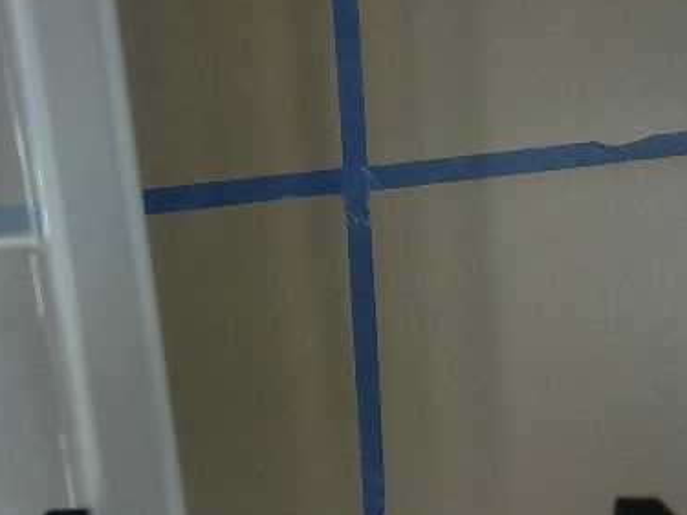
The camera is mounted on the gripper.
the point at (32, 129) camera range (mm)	299
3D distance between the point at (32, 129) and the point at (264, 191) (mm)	89
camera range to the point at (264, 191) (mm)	326
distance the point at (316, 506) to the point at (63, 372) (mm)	121
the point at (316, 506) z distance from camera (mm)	367
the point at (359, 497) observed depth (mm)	370
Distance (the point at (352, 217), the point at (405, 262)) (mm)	30
